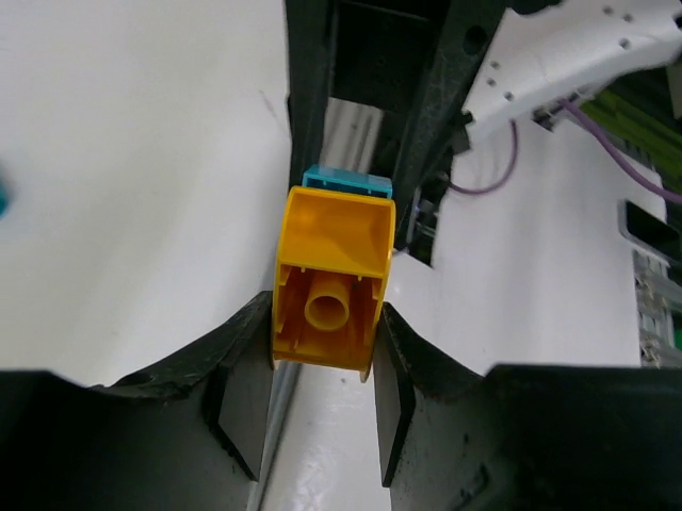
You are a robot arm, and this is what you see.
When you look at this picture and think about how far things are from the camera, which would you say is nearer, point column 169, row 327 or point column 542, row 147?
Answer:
point column 169, row 327
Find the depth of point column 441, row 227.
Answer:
564mm
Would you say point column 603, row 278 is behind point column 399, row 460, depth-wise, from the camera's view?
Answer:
yes
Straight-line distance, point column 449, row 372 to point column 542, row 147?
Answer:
736mm
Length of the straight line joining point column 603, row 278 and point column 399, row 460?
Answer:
713mm
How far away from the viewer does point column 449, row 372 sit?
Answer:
81mm
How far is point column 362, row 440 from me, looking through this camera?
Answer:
423mm
